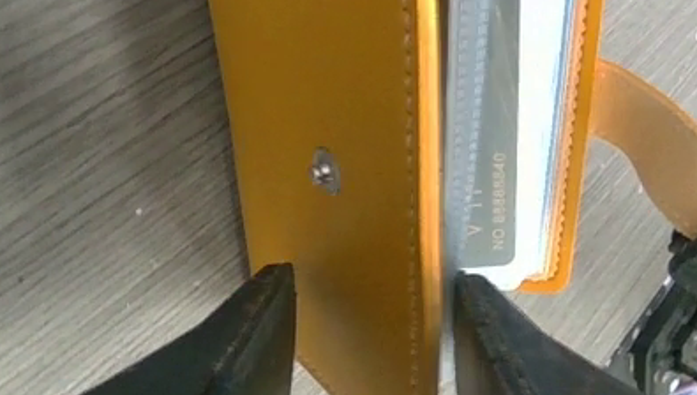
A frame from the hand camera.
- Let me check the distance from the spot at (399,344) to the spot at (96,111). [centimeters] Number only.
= 7.3
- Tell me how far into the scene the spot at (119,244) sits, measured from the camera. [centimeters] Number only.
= 16.2
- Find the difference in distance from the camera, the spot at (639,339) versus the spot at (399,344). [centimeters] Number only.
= 30.5
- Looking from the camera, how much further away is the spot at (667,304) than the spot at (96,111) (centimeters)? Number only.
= 30.0
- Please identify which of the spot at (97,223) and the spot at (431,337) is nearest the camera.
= spot at (431,337)
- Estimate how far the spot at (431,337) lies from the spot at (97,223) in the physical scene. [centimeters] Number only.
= 7.3
